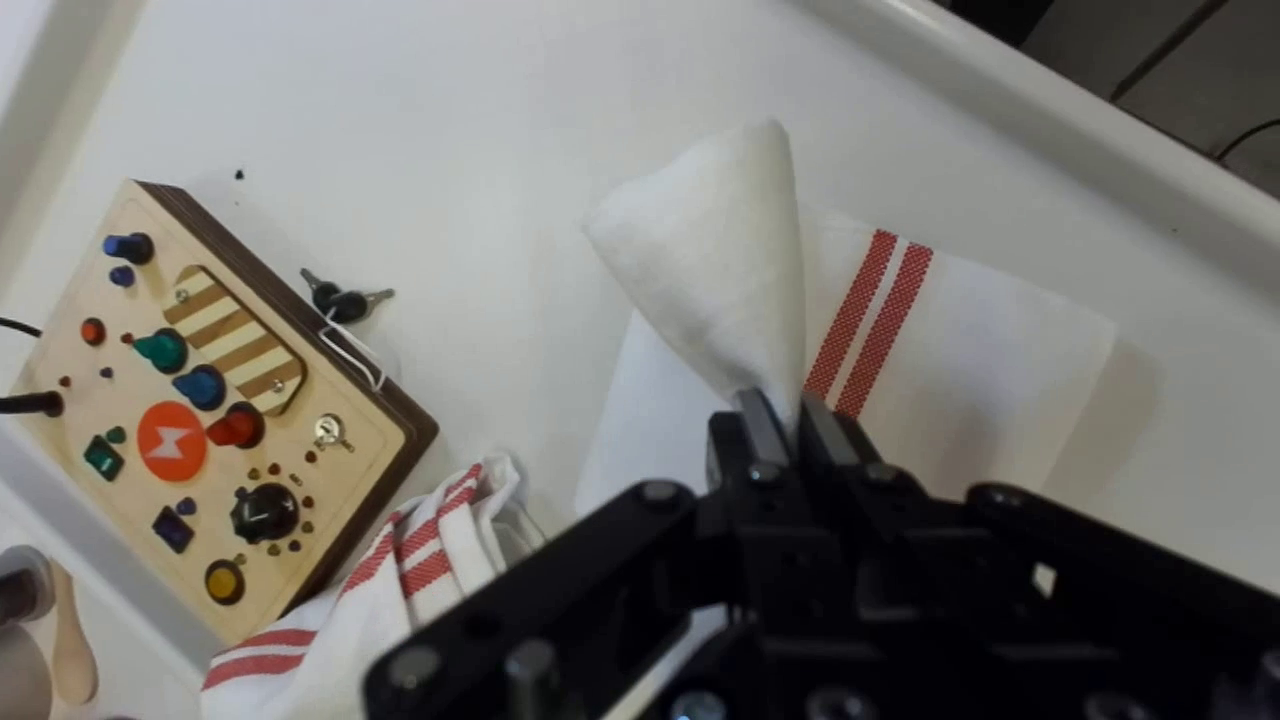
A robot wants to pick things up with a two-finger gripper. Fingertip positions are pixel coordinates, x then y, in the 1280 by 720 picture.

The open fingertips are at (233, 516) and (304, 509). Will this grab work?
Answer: Yes

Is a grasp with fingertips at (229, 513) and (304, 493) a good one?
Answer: Yes

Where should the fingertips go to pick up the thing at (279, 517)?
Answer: [[236, 557], [298, 474]]

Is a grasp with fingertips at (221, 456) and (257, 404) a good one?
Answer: Yes

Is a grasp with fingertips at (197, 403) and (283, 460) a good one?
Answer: No

